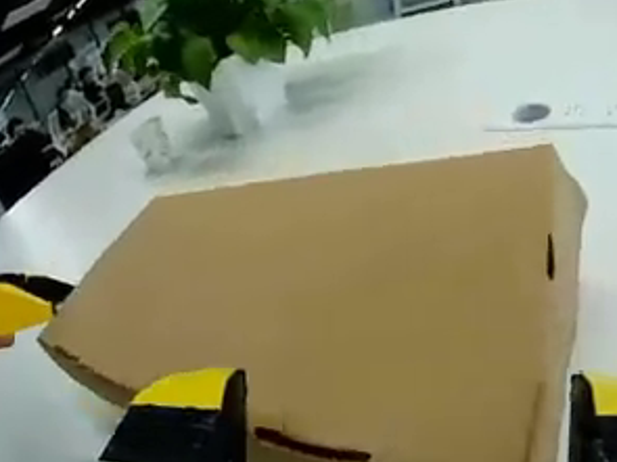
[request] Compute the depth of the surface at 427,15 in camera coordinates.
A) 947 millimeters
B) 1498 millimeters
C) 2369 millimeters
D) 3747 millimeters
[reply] A
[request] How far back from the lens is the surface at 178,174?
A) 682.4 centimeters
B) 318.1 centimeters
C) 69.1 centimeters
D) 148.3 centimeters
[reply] C
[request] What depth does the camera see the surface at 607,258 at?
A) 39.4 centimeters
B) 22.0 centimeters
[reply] B
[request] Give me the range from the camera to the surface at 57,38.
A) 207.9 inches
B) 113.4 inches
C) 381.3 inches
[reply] A
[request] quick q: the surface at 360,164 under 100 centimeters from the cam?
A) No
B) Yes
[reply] B
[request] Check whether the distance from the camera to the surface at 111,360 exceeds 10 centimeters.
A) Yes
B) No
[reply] A
